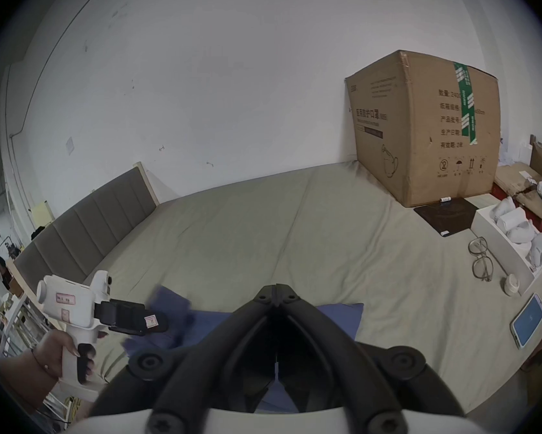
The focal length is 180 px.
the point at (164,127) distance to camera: 103 centimetres
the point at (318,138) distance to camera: 99 centimetres
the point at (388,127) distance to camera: 52 centimetres
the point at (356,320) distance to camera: 27 centimetres
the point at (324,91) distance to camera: 84 centimetres
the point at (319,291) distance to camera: 36 centimetres
